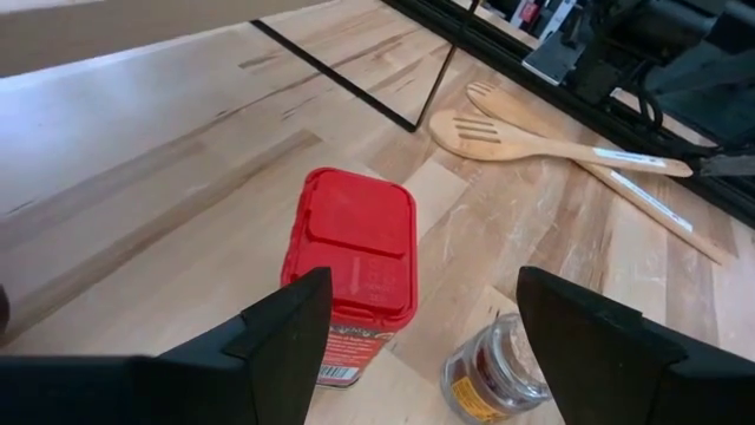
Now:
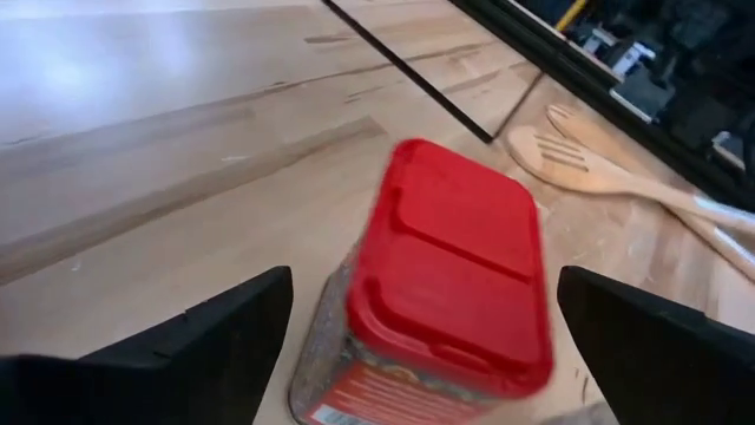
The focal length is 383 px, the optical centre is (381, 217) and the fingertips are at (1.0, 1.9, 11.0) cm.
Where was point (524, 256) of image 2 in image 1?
[399, 241]
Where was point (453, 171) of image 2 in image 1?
[348, 189]
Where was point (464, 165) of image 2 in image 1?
[356, 183]
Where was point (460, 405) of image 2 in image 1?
[365, 340]
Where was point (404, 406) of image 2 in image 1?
[335, 348]
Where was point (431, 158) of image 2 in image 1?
[330, 183]
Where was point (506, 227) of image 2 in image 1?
[387, 224]
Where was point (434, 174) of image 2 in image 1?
[333, 194]
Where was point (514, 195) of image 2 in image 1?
[395, 198]
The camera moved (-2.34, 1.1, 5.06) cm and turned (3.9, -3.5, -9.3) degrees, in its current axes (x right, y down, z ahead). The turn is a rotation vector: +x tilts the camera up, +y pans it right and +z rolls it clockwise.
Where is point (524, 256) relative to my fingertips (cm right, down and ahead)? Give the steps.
Match in image 1: (399, 241)
Lens distortion: small
Without the rotation = (399, 241) rotated by (-3.9, 3.5, 9.3) degrees = (416, 272)
Parallax in x = 416 - 524 = -108 px
Pixels from centre = 416 - 381 = 35 px
Depth = (focal length * move right - pixels from centre * move ahead) / parallax = (383 * (-2.34) - 35 * 5.06) / (-108) = (-896.22 - 177.1) / (-108) = -1073.32 / (-108) = 9.9 cm
Right of the camera = (x - centre x) * depth / focal length = (524 - 381) * 9.9 / 383 = 3.7 cm
Down from the camera = (y - centre y) * depth / focal length = (256 - 217) * 9.9 / 383 = 1.0 cm
From the fingertips = (right, down, depth) - fingertips = (3.7, 1.0, 9.9) - (1.0, 1.9, 11.0) = (2.7, -0.9, -1.1) cm
If I closed now, would that point be between the fingertips? maybe
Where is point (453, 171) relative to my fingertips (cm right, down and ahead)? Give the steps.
Match in image 1: (348, 189)
Lens distortion: small
Without the rotation = (348, 189) rotated by (-3.9, 3.5, 9.3) degrees = (374, 212)
Parallax in x = 374 - 453 = -79 px
Pixels from centre = 374 - 381 = -7 px
Depth = (focal length * move right - pixels from centre * move ahead) / parallax = (383 * (-2.34) - (-7) * 5.06) / (-79) = (-896.22 - (-35.42)) / (-79) = -860.8 / (-79) = 10.9 cm
Right of the camera = (x - centre x) * depth / focal length = (453 - 381) * 10.9 / 383 = 2.0 cm
Down from the camera = (y - centre y) * depth / focal length = (171 - 217) * 10.9 / 383 = -1.3 cm
From the fingertips = (right, down, depth) - fingertips = (2.0, -1.3, 10.9) - (1.0, 1.9, 11.0) = (1.0, -3.2, -0.1) cm
If I closed now, would that point be between the fingertips? no
